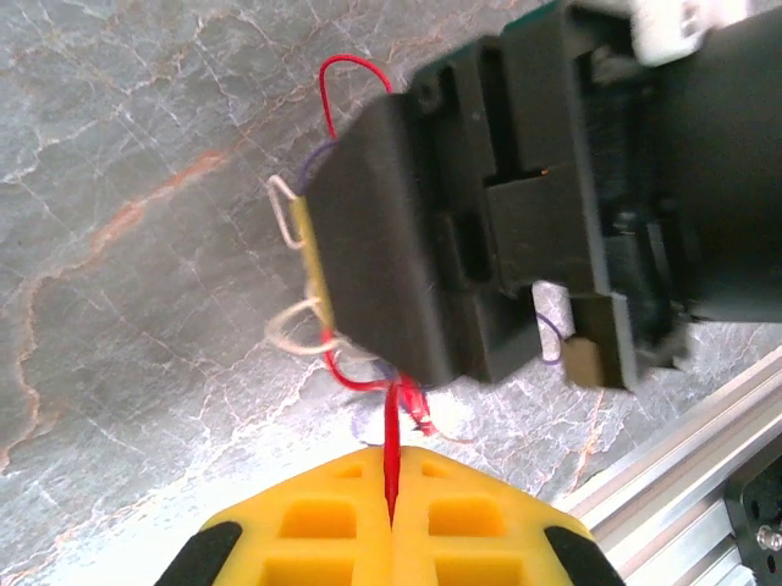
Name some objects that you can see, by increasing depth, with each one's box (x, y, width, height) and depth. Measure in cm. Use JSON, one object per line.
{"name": "white string", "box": [265, 298, 76, 57], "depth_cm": 17.7}
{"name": "silver aluminum rail", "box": [557, 347, 225, 239], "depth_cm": 24.8}

